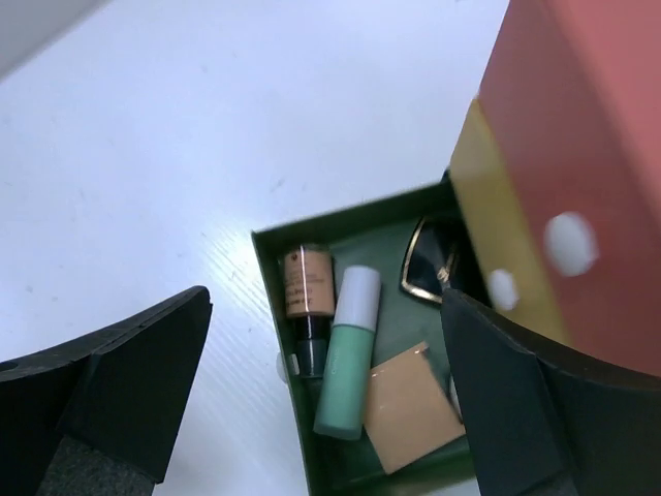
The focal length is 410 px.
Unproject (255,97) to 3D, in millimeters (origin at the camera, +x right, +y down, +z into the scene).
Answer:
(-81, -143, 392)

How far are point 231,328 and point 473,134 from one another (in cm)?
22.9

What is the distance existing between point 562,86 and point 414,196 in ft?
0.53

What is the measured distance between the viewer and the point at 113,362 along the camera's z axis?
0.09m

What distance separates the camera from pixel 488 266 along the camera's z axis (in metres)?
0.23

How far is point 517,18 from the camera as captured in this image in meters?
0.15

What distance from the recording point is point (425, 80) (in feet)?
1.27

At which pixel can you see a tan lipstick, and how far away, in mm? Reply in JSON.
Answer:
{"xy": [308, 284], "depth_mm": 294}

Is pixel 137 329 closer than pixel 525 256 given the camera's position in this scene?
Yes

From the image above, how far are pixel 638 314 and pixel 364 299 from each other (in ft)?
0.61

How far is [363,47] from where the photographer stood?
0.40 meters

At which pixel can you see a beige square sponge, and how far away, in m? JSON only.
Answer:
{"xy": [410, 406], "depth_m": 0.287}

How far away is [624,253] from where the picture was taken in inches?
4.61

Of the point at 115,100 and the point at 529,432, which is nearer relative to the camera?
the point at 529,432

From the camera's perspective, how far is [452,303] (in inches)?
5.29

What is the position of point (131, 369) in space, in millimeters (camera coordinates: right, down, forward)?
(-49, 29, 95)

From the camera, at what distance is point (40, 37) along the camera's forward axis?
42.4 centimetres

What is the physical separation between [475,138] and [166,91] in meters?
0.32

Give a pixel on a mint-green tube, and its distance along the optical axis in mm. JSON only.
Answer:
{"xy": [345, 357], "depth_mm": 274}

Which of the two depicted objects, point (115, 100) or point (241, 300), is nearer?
point (241, 300)
